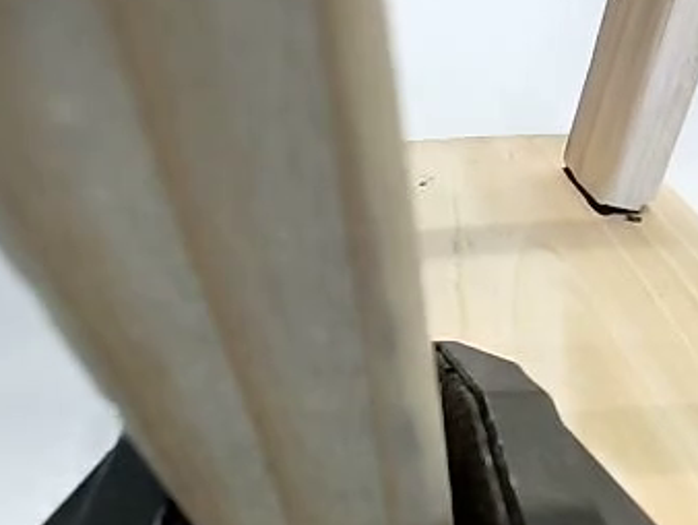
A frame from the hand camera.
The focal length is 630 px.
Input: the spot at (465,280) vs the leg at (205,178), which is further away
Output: the spot at (465,280)
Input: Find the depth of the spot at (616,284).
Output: 21 cm
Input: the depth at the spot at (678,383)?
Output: 17 cm
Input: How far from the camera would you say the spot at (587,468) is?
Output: 6 cm
